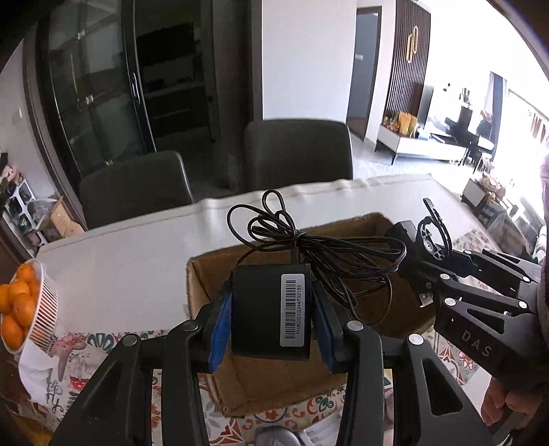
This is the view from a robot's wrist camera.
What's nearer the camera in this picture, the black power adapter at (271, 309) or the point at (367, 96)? the black power adapter at (271, 309)
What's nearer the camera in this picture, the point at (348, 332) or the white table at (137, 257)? the point at (348, 332)
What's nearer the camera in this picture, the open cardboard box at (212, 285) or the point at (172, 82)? the open cardboard box at (212, 285)
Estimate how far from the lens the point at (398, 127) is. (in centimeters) 201.4 cm
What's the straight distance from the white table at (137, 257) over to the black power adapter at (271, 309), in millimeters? 403 mm
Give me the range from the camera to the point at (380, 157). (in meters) 2.373 m
